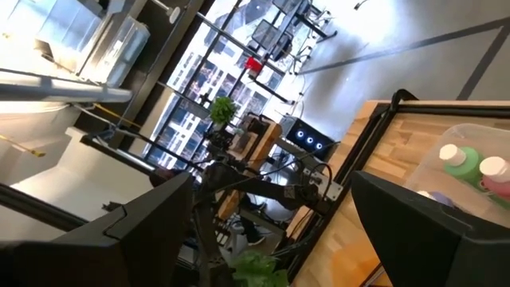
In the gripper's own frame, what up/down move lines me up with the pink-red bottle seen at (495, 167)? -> down: 89 mm
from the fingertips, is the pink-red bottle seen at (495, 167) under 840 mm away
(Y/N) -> Y
